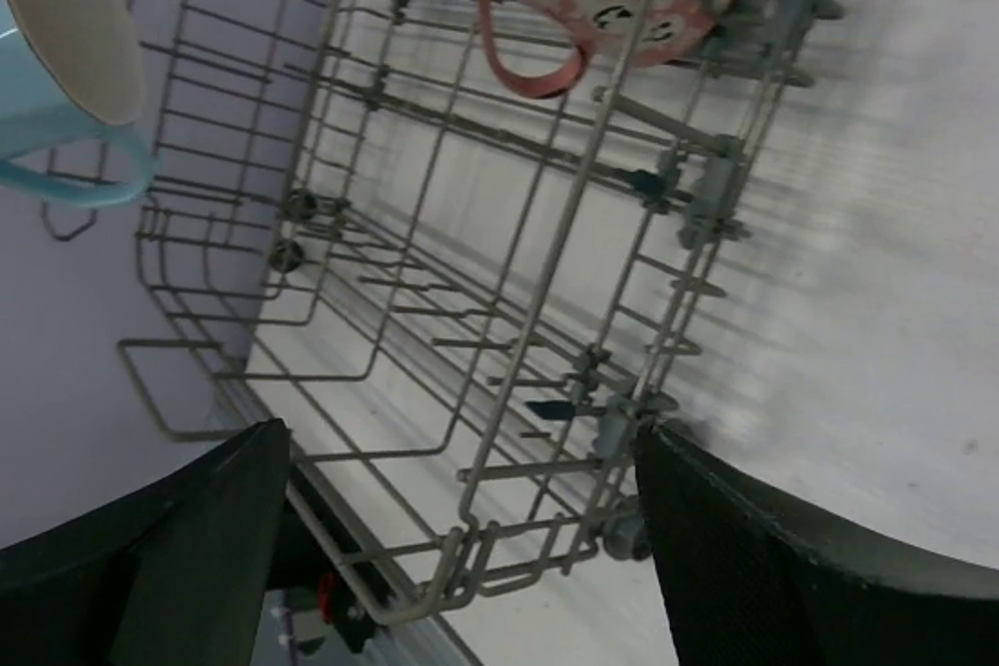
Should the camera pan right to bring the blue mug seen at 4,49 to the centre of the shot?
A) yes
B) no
B
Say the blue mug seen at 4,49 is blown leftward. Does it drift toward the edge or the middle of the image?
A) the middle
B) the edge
B
